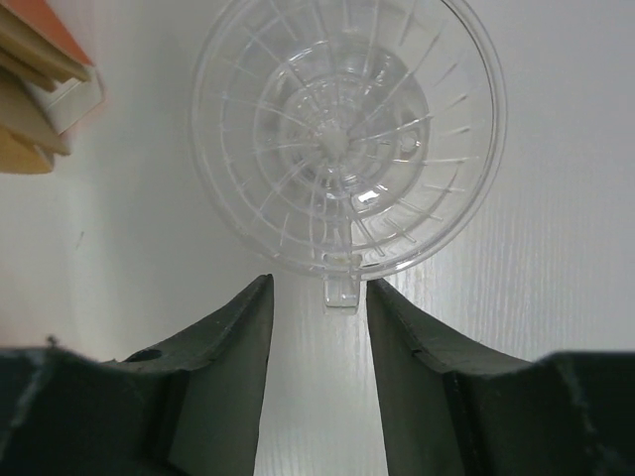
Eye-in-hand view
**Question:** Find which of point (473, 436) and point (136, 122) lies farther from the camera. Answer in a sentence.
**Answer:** Point (136, 122) is the farther one.

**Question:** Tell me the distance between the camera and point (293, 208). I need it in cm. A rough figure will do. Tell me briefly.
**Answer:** Somewhere near 21 centimetres.

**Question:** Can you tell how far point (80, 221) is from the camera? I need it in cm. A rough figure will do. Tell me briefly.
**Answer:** About 21 centimetres from the camera.

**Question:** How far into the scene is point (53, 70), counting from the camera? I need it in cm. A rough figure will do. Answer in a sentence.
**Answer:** Point (53, 70) sits about 17 centimetres away.

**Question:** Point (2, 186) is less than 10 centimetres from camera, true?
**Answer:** nope

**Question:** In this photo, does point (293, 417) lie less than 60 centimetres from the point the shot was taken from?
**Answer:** yep

